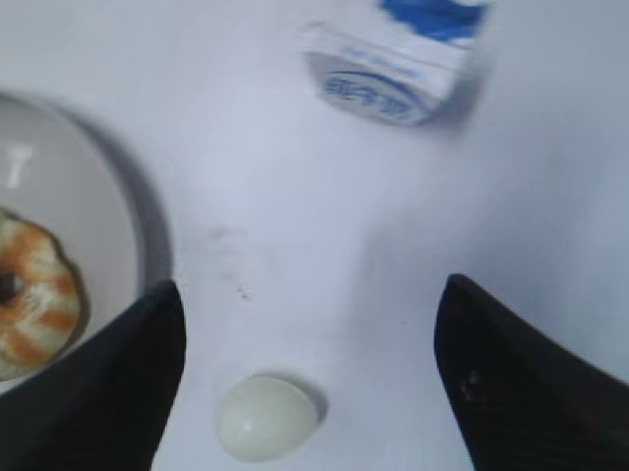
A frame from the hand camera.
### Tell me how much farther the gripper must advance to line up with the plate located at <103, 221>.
18.7 cm

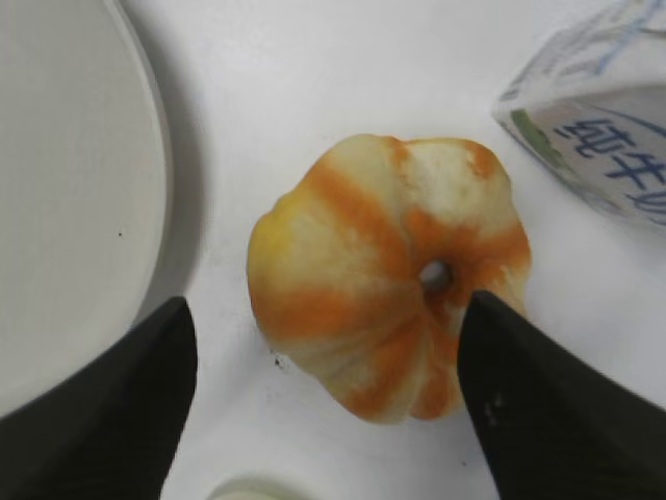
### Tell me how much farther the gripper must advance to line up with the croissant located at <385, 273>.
2.9 cm

